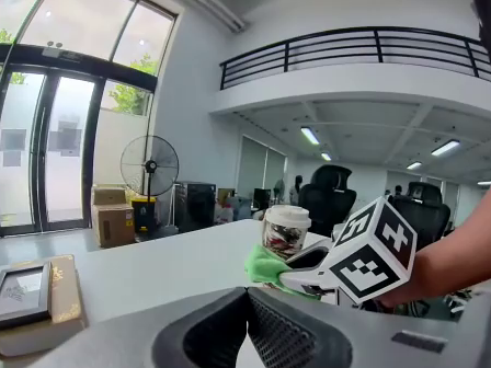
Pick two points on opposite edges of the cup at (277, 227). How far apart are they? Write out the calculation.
Real size: about 8.6 cm
Edge pixels: (262, 222), (304, 237)
Size in pixels = sqrt((304 - 262)^2 + (237 - 222)^2) = 45 px
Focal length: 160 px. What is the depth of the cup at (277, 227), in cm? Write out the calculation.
Depth = focal length * real size / size in pixels = 160 * 8.6 / 45 = 30.6 cm
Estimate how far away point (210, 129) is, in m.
3.47
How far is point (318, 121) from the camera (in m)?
3.06
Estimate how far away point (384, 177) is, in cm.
475.2
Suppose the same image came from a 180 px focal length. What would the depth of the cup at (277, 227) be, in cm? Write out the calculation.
Depth = focal length * real size / size in pixels = 180 * 8.6 / 45 = 34.4 cm
